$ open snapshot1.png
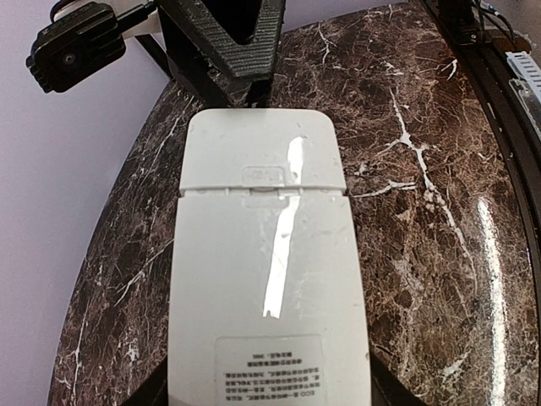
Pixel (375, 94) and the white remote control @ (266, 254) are 0.375 meters apart.
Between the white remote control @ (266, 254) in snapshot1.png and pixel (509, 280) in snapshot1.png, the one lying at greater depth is pixel (509, 280) in snapshot1.png.
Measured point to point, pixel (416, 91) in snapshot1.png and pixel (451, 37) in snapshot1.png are 0.152 meters apart.
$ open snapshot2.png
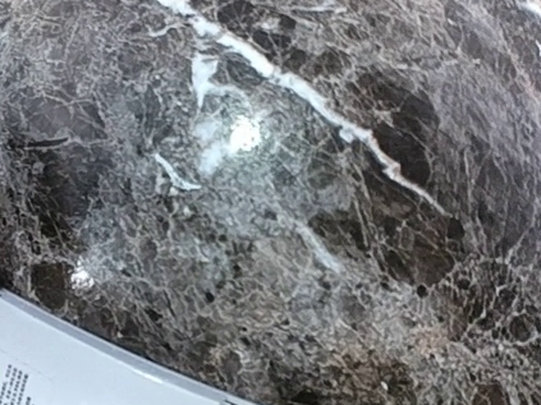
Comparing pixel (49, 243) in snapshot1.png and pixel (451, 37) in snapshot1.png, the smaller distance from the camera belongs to pixel (451, 37) in snapshot1.png.
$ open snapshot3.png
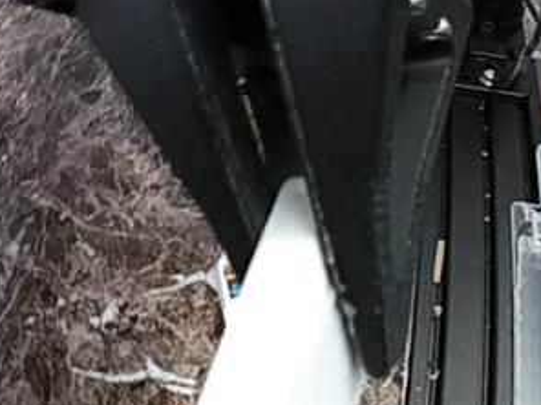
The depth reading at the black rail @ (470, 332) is 0.334 meters.
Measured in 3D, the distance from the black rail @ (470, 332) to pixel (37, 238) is 0.265 meters.
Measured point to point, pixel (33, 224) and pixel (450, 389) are 0.268 meters apart.
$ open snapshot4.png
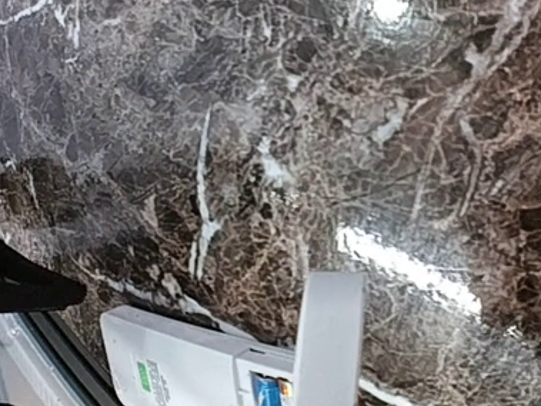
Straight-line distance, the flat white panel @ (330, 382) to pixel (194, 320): 0.150 meters.
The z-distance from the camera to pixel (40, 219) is 0.319 meters.
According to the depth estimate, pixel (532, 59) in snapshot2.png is 0.133 meters from the camera.
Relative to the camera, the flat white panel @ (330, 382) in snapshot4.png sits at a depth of 0.070 meters.
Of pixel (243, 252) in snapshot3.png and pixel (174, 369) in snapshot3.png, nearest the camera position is pixel (243, 252) in snapshot3.png.
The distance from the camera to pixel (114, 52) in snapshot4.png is 0.226 meters.
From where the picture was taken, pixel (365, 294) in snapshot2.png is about 0.117 meters away.
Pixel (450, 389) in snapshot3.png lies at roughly 0.316 meters from the camera.
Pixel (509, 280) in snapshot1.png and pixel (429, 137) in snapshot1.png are 0.185 meters apart.
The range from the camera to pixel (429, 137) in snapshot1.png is 0.298 meters.
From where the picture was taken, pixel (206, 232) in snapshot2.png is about 0.125 meters away.
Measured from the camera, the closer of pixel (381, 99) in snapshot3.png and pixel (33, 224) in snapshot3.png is pixel (381, 99) in snapshot3.png.
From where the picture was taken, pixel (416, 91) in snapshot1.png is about 0.340 meters away.
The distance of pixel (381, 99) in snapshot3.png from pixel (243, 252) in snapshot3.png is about 0.036 meters.
